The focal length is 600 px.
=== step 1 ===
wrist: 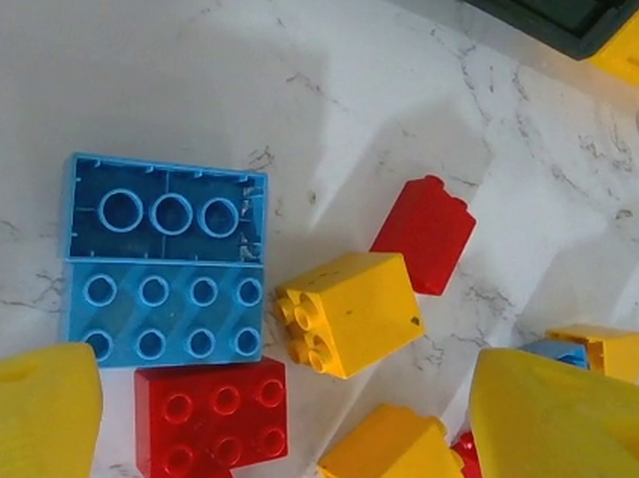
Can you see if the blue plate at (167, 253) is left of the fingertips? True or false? true
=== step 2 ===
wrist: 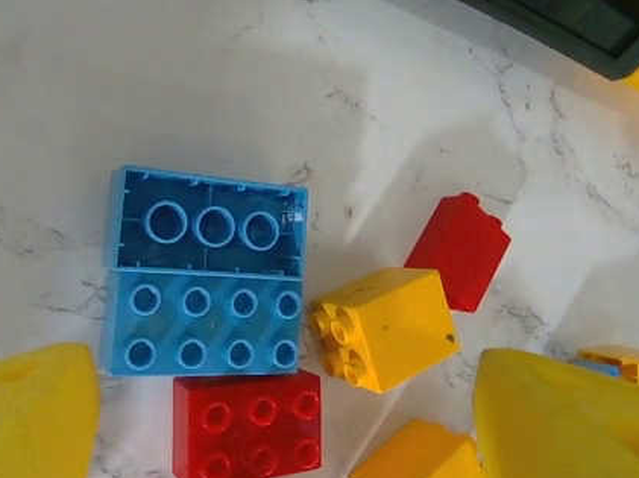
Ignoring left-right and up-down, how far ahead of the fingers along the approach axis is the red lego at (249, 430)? 6.0 cm
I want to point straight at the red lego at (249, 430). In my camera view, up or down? down
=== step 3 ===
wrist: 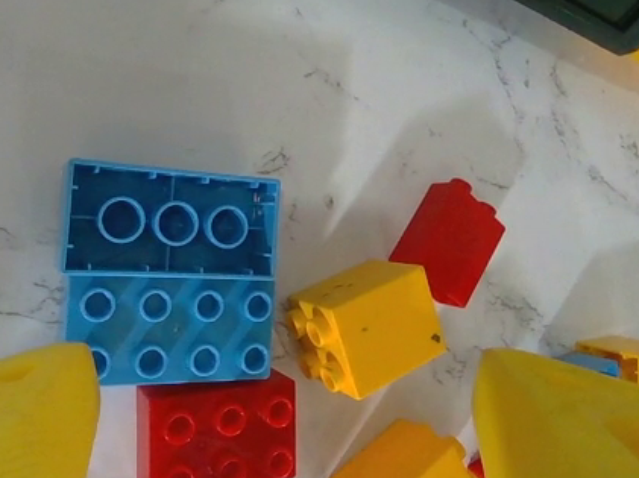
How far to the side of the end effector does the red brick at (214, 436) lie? left by 2.2 cm
